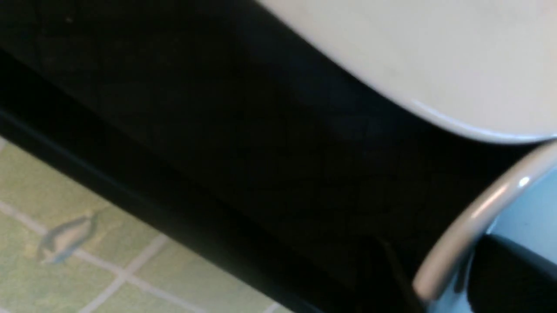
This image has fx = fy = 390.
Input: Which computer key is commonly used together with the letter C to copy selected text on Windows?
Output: The Ctrl key.
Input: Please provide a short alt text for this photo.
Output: Close view of pale, round-edged dishware over a dark area, with a patterned tiled surface at the lower left.
Input: What is the depth value of the spot at pixel (51, 182) in mm? Return JSON.
Output: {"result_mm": 109}
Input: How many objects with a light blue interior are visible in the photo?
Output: There is one object with a light blue interior.
Input: Am I right that the spot at pixel (134, 31) is closer to the camera than the black tray at (217, 174), or not? Return JSON.
Output: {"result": true}
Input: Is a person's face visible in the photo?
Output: No, it is not.
Input: Check: the spot at pixel (398, 129) nearer than 300 mm to camera? Return JSON.
Output: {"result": true}
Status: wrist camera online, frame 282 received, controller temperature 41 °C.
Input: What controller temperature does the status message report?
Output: The reported controller temperature is 41 °C.
Input: The black tray at (217, 174) is how far from the spot at pixel (134, 31) in mm? Return JSON.
Output: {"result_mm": 42}
